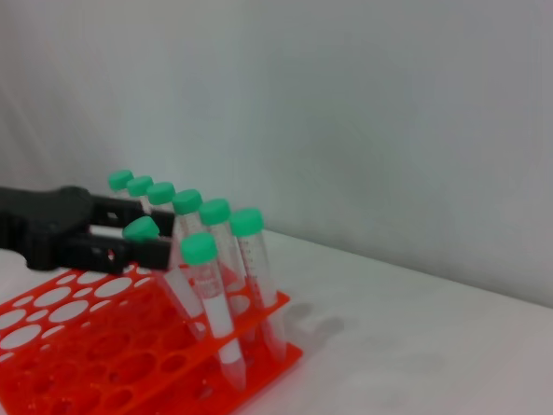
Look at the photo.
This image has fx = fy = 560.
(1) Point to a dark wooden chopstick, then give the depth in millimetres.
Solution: Dark wooden chopstick not visible.
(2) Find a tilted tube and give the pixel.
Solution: <183, 291>
